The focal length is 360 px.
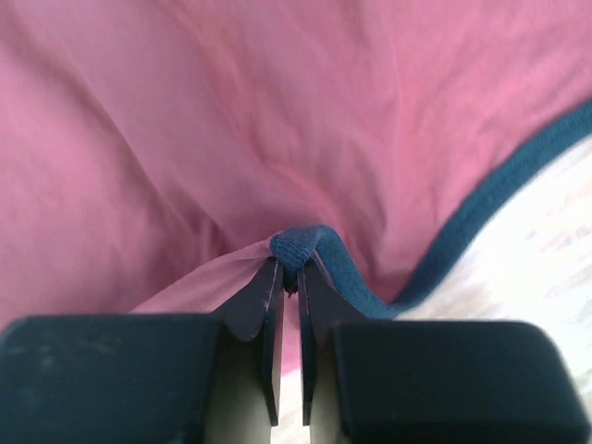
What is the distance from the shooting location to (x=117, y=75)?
0.559 ft

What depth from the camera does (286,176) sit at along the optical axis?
7.47 inches

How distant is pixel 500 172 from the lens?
188 mm

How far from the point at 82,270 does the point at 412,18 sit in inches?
8.59

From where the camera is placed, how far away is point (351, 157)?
0.608 ft

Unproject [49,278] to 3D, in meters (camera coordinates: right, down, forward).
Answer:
(-0.143, 0.033, 0.206)

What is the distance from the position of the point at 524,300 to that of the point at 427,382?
0.220 metres

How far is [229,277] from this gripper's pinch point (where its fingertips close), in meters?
0.043

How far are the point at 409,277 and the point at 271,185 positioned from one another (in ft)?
0.309

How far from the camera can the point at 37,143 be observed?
18.4cm

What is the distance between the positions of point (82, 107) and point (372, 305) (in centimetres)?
17.9

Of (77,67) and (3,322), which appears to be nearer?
(77,67)

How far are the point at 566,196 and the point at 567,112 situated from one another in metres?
0.044

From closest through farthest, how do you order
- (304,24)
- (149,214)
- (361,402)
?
(361,402)
(304,24)
(149,214)

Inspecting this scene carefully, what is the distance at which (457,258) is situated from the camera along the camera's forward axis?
0.656 ft

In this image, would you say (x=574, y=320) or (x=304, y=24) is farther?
(x=574, y=320)

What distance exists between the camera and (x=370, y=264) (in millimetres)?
205

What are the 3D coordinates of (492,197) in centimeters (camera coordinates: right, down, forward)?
(10.4, -1.3, 19.2)

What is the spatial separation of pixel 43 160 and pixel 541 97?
25.6cm

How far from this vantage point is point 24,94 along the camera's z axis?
17.7 centimetres

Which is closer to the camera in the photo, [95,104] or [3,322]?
[95,104]

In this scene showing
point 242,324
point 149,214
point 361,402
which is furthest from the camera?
point 149,214

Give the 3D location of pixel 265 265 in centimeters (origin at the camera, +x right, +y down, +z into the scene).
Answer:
(-1.2, 1.5, 12.9)

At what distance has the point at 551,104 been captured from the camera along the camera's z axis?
180 millimetres

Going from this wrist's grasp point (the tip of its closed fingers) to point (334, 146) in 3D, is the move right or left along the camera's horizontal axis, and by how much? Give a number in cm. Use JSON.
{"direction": "right", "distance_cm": 2.2}

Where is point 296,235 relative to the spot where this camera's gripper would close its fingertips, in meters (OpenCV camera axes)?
(0.002, -0.012, 0.000)

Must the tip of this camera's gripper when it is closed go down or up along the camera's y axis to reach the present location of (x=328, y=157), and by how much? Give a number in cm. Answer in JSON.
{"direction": "up", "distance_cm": 5.1}
